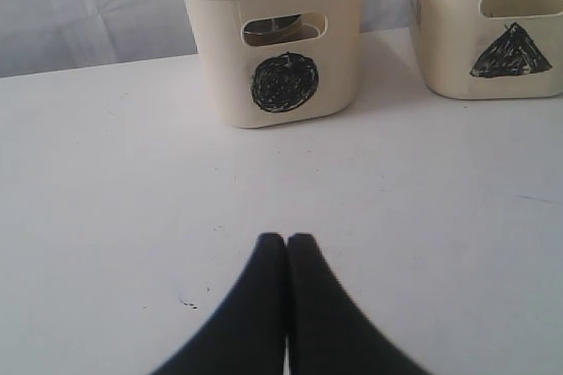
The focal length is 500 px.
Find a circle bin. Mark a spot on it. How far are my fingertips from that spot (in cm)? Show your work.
Where the fingertips would meet: at (286, 269), depth ≈ 12.0 cm
Circle bin: at (268, 81), depth ≈ 48.6 cm
Ahead = object depth − fingertip depth = 48.6 − 12.0 = 36.6 cm
Right of the fingertips ≈ -1.2 cm
Down from the fingertips ≈ -8.5 cm
Total distance = √(ahead² + right² + down²) = √(36.6² + (-1.2)² + (-8.5)²) = 37.6 cm
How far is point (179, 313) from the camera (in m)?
0.331
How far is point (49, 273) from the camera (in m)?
0.375
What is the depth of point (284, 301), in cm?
9.0
